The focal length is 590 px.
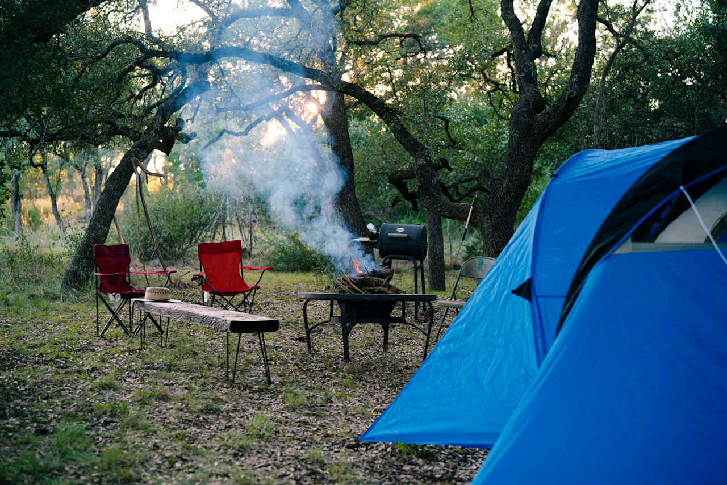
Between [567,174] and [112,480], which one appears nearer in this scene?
[112,480]

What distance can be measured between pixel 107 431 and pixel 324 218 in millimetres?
7553

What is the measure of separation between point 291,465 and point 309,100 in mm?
8832

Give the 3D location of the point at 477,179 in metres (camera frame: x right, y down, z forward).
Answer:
(2.12, -1.17, 10.85)

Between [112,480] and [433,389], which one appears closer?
[112,480]

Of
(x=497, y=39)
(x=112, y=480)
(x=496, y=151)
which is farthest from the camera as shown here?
(x=496, y=151)

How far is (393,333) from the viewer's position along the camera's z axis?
627 centimetres

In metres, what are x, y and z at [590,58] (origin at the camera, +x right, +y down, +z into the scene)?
(2.86, -2.31, 7.35)

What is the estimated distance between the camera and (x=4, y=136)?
7.24 m

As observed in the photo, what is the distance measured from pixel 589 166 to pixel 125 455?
265 centimetres

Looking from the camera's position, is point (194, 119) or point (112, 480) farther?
point (194, 119)

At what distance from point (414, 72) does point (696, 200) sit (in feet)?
23.5

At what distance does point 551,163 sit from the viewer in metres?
11.7

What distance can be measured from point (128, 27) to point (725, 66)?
9.32 metres

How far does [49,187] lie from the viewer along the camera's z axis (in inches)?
561

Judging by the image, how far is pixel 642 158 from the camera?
9.03ft

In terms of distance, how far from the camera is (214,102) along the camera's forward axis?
9008 millimetres

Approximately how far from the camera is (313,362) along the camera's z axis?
480 centimetres

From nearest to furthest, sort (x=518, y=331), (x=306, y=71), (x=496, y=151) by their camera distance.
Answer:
(x=518, y=331), (x=306, y=71), (x=496, y=151)

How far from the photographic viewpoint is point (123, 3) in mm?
7359

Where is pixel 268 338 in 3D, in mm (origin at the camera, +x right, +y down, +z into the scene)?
(-941, 952, 5820)

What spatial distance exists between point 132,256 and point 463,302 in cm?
942

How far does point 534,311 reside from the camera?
2930mm
